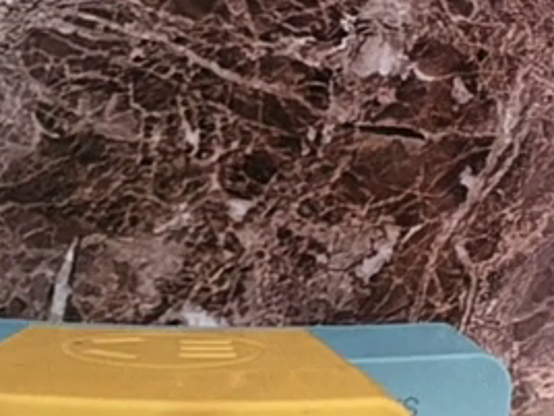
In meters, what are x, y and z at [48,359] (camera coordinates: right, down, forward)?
(-0.032, 0.022, 0.095)

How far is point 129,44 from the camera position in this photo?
0.170m

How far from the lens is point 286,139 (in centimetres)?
17.6

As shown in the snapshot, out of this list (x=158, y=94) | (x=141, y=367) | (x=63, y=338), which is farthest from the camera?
(x=158, y=94)

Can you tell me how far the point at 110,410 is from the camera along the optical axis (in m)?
0.074

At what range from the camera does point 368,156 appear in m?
0.179

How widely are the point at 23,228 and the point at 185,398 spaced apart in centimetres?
10.8

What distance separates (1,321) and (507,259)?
0.426 ft

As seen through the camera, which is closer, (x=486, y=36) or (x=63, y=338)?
(x=63, y=338)

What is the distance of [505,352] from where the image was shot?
187mm

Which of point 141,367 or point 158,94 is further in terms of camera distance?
point 158,94

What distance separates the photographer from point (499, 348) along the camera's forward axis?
18.7 centimetres

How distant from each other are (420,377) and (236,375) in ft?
0.189

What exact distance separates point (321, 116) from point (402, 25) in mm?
32

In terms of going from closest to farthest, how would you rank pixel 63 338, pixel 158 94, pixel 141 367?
1. pixel 141 367
2. pixel 63 338
3. pixel 158 94

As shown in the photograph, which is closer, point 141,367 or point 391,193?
point 141,367

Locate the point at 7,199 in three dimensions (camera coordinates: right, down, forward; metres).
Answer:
(-0.067, -0.001, 0.169)

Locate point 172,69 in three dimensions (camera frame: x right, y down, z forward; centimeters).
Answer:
(-2.6, -3.4, 17.1)

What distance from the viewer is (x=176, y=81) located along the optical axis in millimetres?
172

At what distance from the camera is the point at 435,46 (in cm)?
17.9

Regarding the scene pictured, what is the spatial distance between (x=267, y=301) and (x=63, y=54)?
80mm

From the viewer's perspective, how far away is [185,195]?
174mm
